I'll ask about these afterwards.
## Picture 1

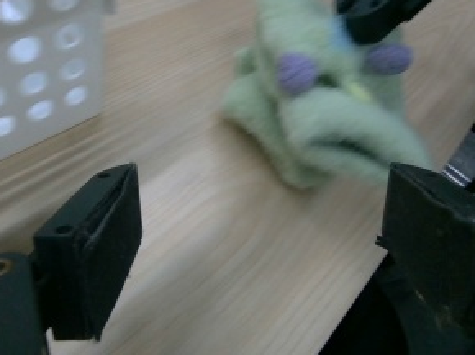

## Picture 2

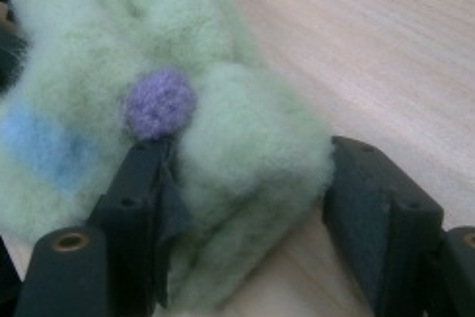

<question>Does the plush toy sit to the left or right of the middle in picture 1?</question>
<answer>Right.</answer>
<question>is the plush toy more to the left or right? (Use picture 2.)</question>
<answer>Left.</answer>
